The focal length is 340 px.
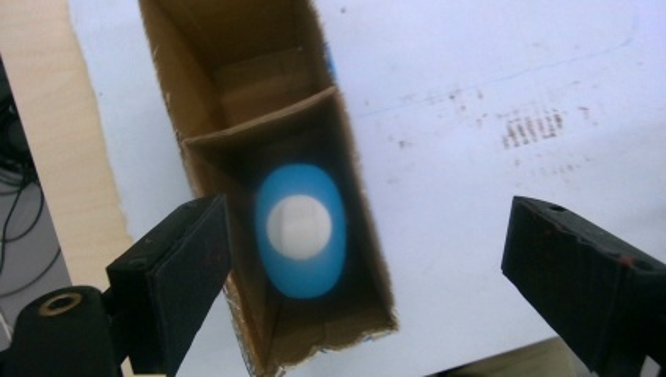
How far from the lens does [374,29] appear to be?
0.37m

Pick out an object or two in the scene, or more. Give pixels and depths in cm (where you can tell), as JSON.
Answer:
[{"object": "bottle", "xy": [302, 231]}, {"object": "box", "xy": [236, 71], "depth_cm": 35.8}]

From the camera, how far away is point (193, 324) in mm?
78

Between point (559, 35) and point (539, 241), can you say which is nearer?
point (539, 241)

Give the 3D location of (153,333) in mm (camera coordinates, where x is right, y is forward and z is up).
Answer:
(-34, 65, -28)

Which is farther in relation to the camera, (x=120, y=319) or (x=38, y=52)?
(x=38, y=52)

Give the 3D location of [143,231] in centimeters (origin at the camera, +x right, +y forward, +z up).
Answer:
(-20.7, 37.1, -4.6)

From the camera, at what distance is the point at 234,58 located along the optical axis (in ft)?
1.14

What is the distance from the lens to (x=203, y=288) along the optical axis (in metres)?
0.08

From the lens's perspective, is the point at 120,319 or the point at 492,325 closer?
the point at 120,319

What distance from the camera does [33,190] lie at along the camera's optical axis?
3.207 ft

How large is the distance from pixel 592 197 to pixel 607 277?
407 millimetres

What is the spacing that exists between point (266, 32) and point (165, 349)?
0.30m

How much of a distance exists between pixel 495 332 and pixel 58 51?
56.5 centimetres

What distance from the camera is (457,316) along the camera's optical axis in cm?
38.2

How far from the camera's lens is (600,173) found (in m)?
0.39

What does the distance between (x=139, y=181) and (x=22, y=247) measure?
0.94 metres

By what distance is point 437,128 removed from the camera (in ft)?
1.23
